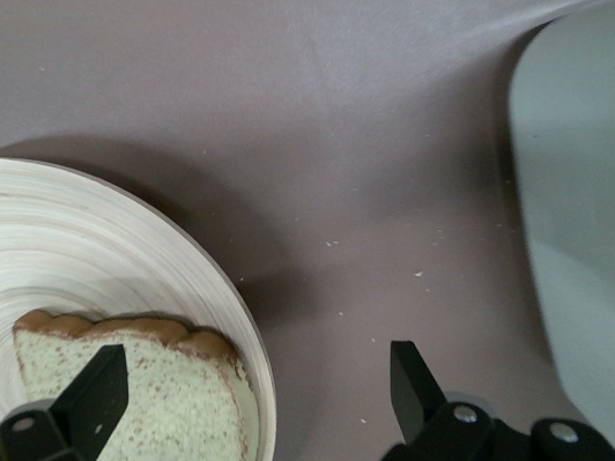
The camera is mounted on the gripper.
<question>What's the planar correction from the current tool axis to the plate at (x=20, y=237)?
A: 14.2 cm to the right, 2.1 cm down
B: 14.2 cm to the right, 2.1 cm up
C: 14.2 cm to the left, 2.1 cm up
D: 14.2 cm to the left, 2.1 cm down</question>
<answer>C: 14.2 cm to the left, 2.1 cm up</answer>
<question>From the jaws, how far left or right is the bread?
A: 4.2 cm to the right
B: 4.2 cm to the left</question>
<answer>B: 4.2 cm to the left</answer>
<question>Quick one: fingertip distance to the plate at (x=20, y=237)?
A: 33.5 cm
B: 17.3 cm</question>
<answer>B: 17.3 cm</answer>
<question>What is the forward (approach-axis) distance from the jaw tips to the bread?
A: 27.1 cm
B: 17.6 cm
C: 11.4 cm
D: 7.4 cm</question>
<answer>D: 7.4 cm</answer>
